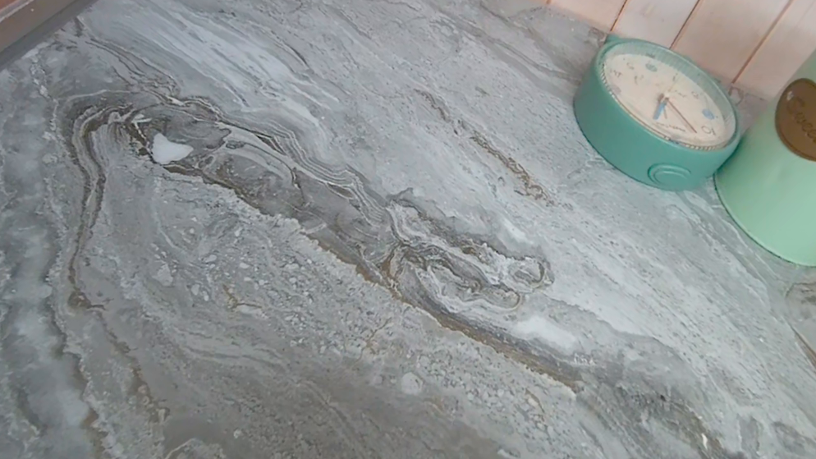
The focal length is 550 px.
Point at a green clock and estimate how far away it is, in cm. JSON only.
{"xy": [657, 113], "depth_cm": 40.0}
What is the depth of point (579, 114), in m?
0.42
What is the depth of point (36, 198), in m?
0.26
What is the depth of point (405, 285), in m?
0.29
